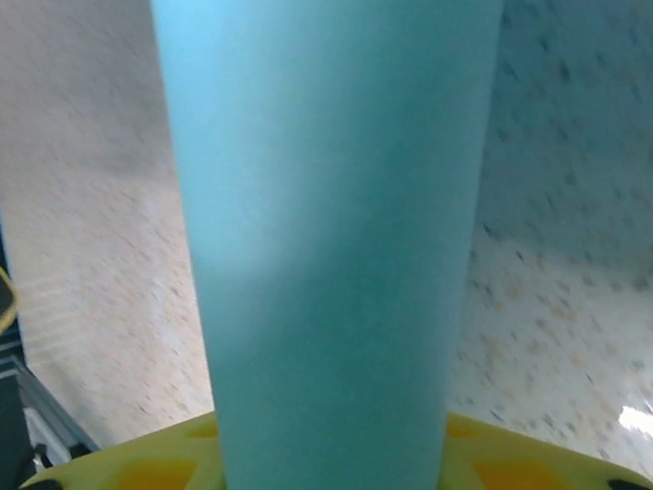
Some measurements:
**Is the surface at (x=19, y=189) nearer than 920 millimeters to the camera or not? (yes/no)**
Yes

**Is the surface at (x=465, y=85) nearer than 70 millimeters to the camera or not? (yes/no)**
Yes

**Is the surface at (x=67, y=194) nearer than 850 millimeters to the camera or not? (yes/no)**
Yes

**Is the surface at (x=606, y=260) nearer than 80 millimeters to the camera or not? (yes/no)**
No

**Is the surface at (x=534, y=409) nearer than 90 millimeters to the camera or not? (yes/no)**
No

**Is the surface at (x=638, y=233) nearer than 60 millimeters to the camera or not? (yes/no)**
No

